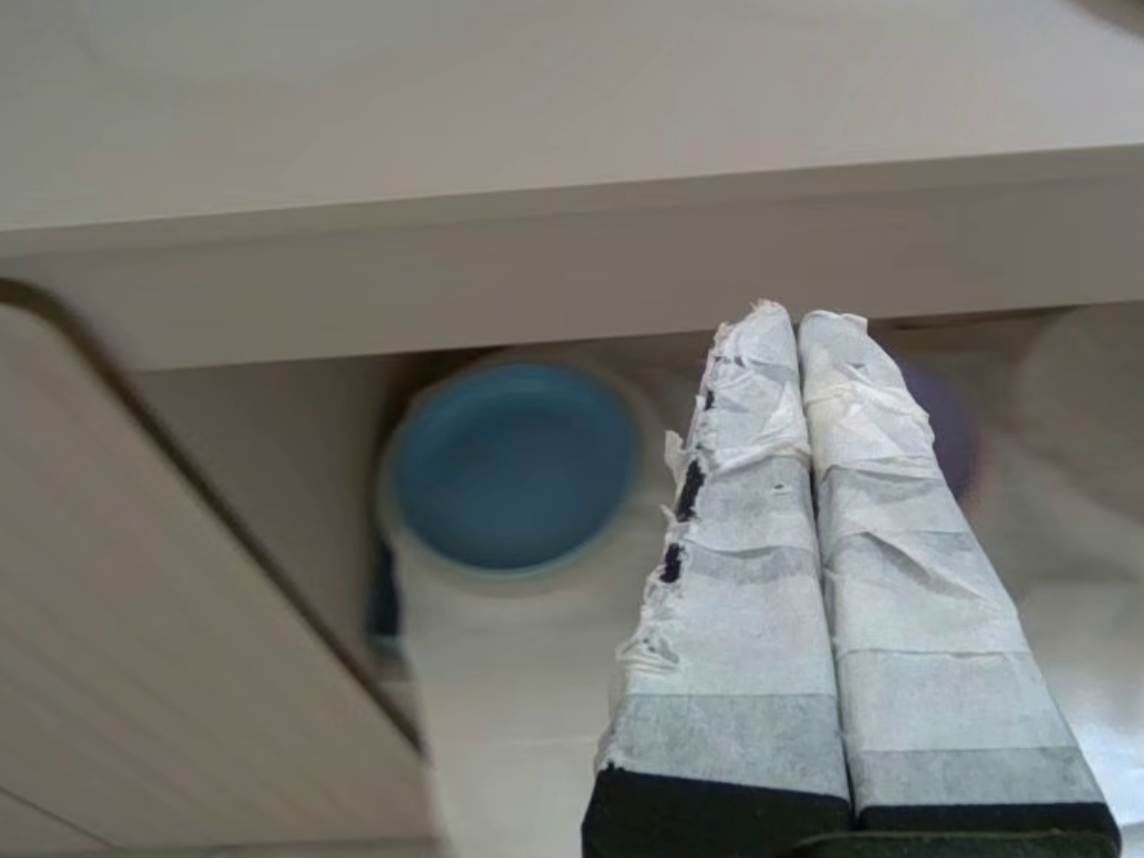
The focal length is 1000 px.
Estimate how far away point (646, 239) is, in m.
0.422
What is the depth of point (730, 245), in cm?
42.7
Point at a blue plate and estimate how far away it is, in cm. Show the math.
Location: (510, 471)
Edge pixels: (401, 511), (633, 420)
Size in pixels = sqrt((633 - 401)^2 + (511 - 420)^2) = 249 px
Real size: about 20.2 cm
Distance from the camera = focal length * real size / size in pixels = 1000 * 20.2 / 249 = 81.1 cm
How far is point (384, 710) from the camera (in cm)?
80.1
